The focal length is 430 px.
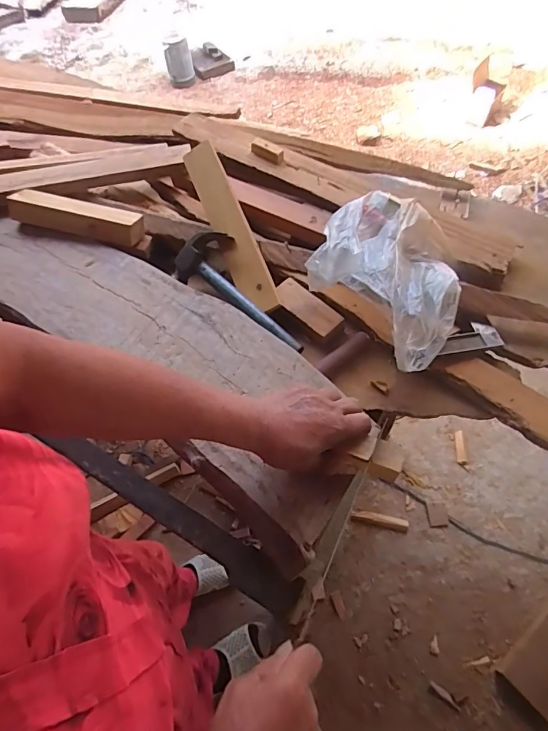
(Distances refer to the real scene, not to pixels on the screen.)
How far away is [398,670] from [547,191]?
188.0cm

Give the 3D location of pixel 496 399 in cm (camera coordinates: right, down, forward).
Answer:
(27.5, 4.2, 53.7)

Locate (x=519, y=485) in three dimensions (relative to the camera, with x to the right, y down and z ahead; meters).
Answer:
(0.666, 0.325, 1.180)

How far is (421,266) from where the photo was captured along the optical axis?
0.57 m

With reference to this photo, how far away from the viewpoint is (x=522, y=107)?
2.29 metres

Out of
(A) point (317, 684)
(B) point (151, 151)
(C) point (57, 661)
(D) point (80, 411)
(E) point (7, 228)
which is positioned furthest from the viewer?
(A) point (317, 684)

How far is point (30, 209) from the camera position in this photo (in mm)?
654

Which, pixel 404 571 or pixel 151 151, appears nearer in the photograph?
pixel 151 151

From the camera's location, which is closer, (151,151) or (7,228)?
(7,228)

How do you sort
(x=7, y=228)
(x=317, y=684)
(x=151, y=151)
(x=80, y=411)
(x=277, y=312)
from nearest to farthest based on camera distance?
(x=80, y=411) < (x=277, y=312) < (x=7, y=228) < (x=151, y=151) < (x=317, y=684)

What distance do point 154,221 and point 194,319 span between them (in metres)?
0.22

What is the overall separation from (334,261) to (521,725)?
110.0 centimetres

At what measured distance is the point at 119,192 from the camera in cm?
73.3

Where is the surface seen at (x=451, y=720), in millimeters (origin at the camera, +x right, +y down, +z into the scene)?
(391, 780, 956)

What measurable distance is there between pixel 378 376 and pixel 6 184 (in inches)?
25.85

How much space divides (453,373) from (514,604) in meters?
0.82

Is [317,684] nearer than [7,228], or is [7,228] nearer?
[7,228]

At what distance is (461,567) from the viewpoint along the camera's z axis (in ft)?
3.55

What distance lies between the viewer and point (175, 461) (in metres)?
1.26

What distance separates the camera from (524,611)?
1031 mm

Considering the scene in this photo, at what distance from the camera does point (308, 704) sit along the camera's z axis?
0.29 m

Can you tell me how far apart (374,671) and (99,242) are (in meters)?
1.07

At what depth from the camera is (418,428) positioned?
49.69 inches
